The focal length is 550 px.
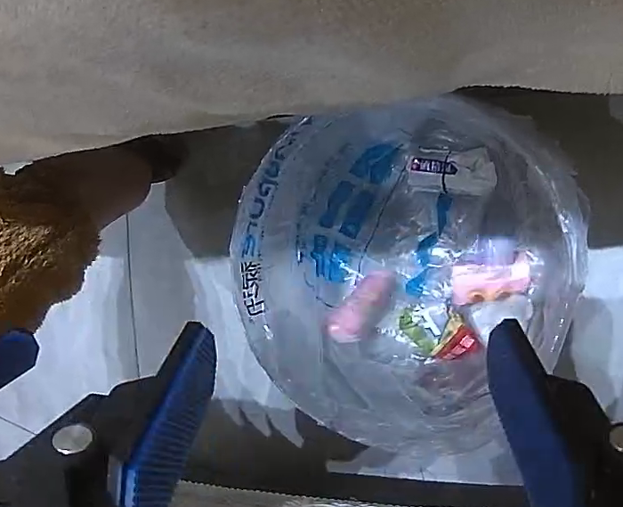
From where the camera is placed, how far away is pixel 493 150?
0.40 meters

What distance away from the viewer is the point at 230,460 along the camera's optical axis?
24.15 inches

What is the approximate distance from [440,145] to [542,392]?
0.36 meters

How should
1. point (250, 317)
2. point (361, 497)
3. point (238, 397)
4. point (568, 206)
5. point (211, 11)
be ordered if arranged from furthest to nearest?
point (238, 397)
point (361, 497)
point (250, 317)
point (568, 206)
point (211, 11)

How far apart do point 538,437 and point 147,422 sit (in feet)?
0.22

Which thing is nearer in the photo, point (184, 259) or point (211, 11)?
point (211, 11)

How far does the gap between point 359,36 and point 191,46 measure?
3.9 centimetres

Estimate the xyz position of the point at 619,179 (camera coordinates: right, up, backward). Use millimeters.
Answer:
(260, 58, -406)

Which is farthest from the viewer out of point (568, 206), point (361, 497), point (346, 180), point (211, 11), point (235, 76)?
point (361, 497)

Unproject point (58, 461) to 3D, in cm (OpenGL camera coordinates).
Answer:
(-4.0, -3.3, -7.5)

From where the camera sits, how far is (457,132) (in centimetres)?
41.6

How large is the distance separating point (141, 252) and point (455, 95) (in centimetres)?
45.8

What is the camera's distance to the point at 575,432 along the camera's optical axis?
0.08 m

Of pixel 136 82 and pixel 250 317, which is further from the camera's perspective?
pixel 250 317

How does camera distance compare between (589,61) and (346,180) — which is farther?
(346,180)

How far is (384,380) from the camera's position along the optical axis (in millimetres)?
441

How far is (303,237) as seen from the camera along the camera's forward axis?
1.562 feet

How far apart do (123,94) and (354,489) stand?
0.50m

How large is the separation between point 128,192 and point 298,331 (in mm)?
223

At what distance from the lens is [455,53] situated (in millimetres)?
125

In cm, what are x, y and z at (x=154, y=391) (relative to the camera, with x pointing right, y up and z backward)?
(-2.9, -2.6, -9.5)

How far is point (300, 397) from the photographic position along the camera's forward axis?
38.4 centimetres

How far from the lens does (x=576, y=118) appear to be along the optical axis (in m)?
0.41
